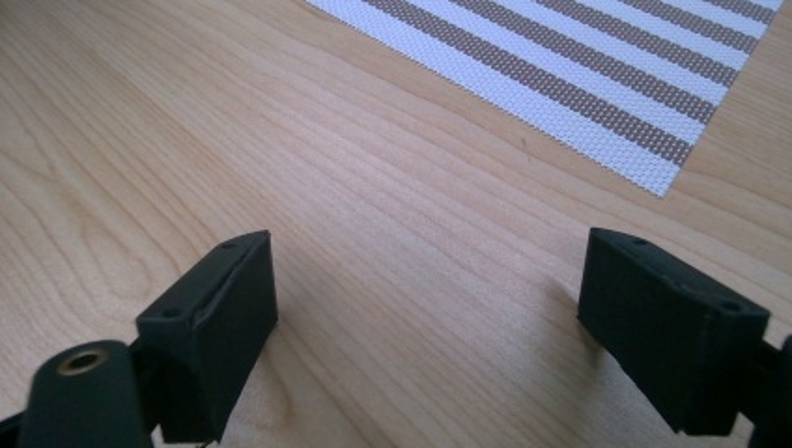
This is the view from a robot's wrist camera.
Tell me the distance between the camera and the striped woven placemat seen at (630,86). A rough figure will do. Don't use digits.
Six inches
